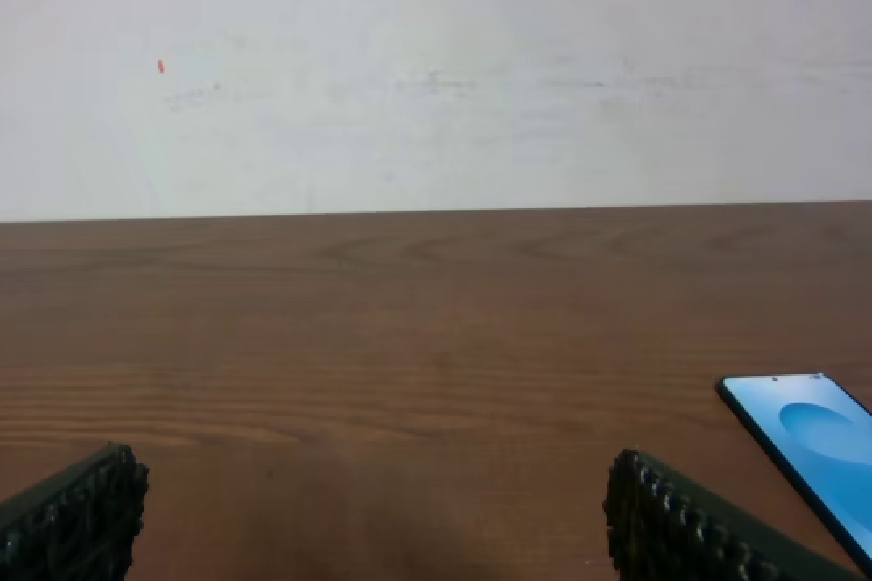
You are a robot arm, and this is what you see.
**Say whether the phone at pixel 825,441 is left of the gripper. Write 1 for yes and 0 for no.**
0

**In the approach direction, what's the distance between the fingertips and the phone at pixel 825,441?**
Roughly 16.1 centimetres.

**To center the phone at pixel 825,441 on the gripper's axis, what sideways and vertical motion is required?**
Right by 25.8 centimetres / down by 13.8 centimetres.

